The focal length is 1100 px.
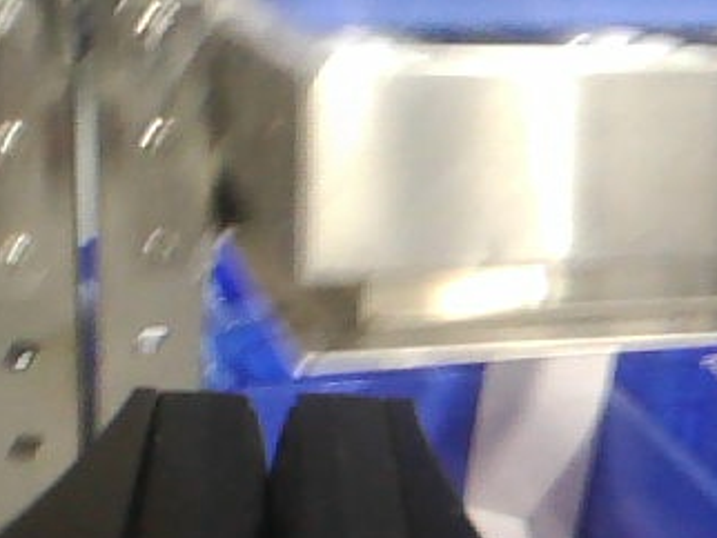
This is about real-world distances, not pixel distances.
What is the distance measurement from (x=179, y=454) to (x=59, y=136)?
0.34 metres

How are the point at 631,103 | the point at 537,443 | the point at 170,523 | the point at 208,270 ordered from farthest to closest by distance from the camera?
the point at 537,443 > the point at 208,270 > the point at 631,103 > the point at 170,523

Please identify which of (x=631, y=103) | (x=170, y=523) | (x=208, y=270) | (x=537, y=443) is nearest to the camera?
(x=170, y=523)

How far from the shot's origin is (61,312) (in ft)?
1.48

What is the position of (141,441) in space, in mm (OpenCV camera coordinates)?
(-21, 17, 105)

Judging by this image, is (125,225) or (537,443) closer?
(125,225)

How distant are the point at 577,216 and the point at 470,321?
4.6 cm

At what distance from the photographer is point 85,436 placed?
45.6 centimetres

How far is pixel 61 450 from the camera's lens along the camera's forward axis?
18.10 inches

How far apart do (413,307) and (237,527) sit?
26.0 cm

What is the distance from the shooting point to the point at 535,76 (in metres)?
0.32

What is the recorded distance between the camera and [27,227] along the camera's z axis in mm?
441

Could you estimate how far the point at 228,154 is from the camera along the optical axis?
1.202 ft

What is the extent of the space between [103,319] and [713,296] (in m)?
0.23

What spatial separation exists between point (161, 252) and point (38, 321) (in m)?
0.06

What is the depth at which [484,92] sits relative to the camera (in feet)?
1.03

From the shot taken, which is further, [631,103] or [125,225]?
[125,225]

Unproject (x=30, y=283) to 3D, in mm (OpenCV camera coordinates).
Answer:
(-137, 6, 449)

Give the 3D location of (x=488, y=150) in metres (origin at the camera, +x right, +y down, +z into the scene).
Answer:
(0.038, -0.035, 0.326)

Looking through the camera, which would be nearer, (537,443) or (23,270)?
(23,270)

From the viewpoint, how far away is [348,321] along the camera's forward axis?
34.7 cm

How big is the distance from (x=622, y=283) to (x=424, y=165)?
0.09m

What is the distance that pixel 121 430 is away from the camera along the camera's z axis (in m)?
0.11
